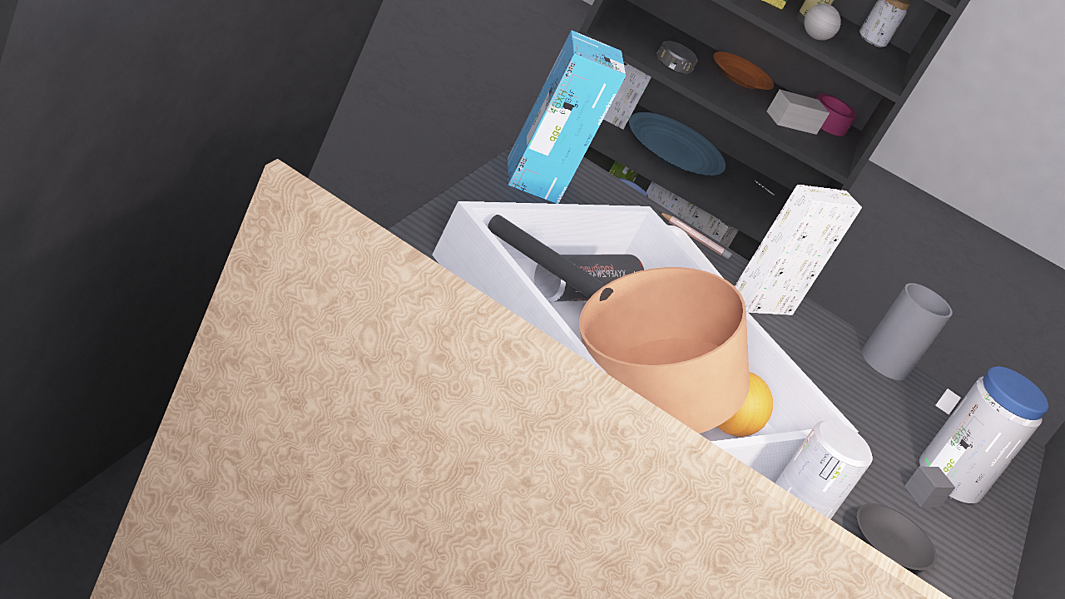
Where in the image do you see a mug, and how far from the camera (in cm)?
[906,331], 194.9 cm

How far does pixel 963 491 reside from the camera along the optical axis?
1787mm

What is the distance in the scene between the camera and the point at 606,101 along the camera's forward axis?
1.894 meters

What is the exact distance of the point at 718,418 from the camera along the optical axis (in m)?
1.570

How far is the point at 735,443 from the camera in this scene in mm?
1548

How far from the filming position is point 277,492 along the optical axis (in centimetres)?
144.7

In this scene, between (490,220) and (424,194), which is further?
(424,194)

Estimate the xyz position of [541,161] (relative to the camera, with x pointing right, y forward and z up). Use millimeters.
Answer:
(11, 1938, 171)

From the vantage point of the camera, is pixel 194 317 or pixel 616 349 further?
pixel 194 317

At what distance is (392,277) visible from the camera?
4.316ft

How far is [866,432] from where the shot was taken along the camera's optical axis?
1.843 m

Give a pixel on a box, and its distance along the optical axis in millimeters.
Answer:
(565, 117), 1905 millimeters

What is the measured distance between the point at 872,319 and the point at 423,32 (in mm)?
1352

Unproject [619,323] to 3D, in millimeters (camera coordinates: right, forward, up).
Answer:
(93, 1670, -25)

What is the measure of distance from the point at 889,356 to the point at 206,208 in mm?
900

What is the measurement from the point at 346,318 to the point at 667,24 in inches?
91.90

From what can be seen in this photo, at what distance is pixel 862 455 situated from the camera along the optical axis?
154.0 cm

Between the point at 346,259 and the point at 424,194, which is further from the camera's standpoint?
the point at 424,194

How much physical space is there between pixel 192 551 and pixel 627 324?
1.678 feet
